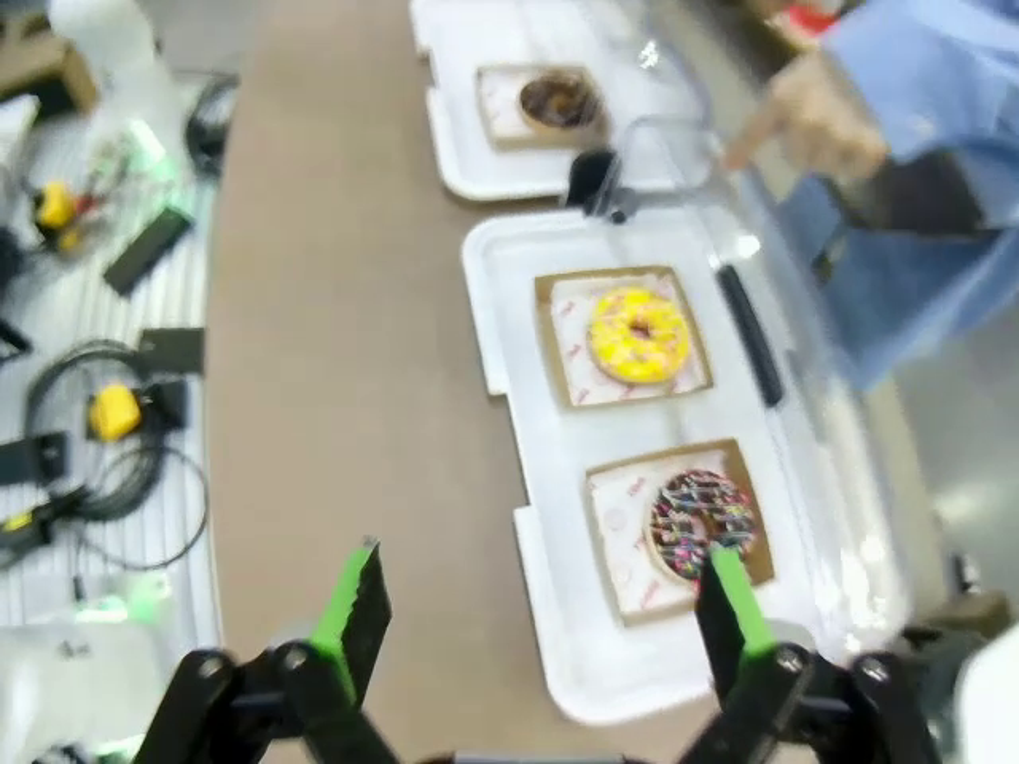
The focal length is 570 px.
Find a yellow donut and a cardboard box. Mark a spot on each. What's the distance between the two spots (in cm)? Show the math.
Yellow donut: pixel (639, 333), depth ≈ 50.3 cm
Cardboard box: pixel (567, 295), depth ≈ 53.1 cm
Offset across the image ≈ 7.3 cm
Depth offset = 53.1 - 50.3 = 2.8 cm
Straight-line distance = sqrt(offset across the image^2 + depth offset^2) = sqrt(7.3^2 + 2.8^2) = 7.8 cm
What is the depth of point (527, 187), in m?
0.557
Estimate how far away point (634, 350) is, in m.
0.487
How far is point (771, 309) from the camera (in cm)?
33.3
